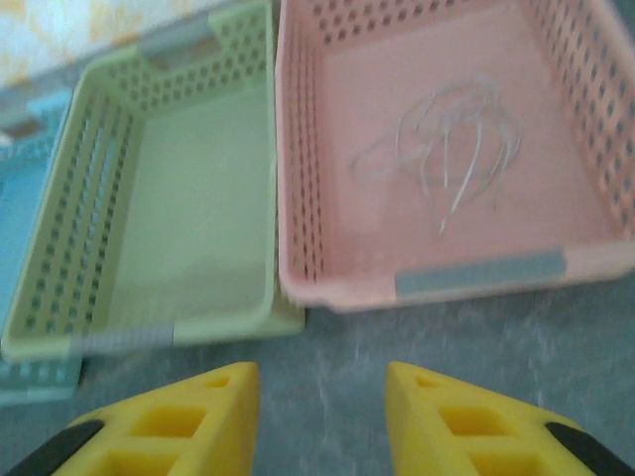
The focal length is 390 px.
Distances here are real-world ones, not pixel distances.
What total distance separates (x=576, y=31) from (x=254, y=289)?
0.30 metres

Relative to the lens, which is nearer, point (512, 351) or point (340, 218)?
point (512, 351)

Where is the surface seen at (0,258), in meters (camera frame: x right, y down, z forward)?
(-0.363, 0.027, 0.434)

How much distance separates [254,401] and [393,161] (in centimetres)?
26.8

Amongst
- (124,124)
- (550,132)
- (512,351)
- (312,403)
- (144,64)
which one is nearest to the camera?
(512,351)

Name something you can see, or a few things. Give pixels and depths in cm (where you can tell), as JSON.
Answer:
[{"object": "pink basket", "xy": [298, 198], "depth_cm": 26.2}, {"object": "pale cable", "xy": [446, 150]}]

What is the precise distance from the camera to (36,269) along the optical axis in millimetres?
299

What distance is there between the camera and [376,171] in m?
0.33

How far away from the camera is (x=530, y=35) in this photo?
0.33 meters

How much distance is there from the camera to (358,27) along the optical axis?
375mm

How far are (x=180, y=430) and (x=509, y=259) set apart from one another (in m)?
0.17

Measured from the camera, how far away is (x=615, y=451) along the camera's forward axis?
21.1 centimetres

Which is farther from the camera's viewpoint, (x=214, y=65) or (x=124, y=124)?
(x=124, y=124)

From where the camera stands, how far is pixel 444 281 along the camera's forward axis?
0.19 meters

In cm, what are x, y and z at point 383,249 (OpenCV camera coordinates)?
(4.7, 1.1, 29.8)

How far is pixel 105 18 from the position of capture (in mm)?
367

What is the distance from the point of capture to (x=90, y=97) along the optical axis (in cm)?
38.4

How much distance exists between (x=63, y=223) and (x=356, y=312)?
0.849ft
